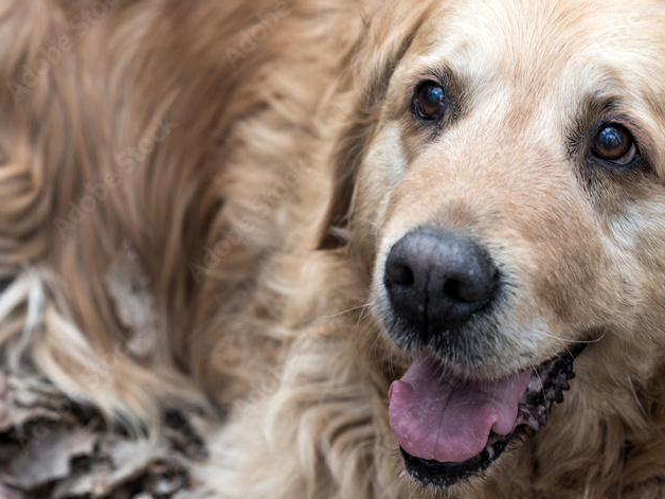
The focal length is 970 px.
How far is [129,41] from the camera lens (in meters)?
3.96

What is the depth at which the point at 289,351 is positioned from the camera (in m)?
3.34

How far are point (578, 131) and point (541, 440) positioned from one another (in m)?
0.89

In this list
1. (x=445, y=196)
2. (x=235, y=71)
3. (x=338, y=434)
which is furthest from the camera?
(x=235, y=71)

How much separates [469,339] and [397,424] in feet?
1.14

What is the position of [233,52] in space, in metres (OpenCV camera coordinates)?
(-0.39, -0.78, 3.84)

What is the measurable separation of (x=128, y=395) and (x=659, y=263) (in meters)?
2.28

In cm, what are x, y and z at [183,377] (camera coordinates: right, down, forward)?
(-63, 54, 411)

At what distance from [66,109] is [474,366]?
2302mm

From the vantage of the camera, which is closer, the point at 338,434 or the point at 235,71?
the point at 338,434

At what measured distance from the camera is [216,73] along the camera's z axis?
387 centimetres

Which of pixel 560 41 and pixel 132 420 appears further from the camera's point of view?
pixel 132 420

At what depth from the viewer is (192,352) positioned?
4.04 metres

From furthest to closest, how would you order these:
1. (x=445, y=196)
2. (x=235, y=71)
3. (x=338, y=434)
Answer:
(x=235, y=71)
(x=338, y=434)
(x=445, y=196)

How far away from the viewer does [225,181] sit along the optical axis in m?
3.80

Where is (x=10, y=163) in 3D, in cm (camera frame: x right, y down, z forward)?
(-134, -36, 404)

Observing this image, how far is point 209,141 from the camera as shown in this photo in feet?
12.8

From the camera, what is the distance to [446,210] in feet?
7.37

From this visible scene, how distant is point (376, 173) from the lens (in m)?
2.77

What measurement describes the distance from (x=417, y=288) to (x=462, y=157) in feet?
1.20

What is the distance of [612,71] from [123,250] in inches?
92.7

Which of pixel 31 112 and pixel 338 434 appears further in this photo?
pixel 31 112

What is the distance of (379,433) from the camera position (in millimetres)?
2959
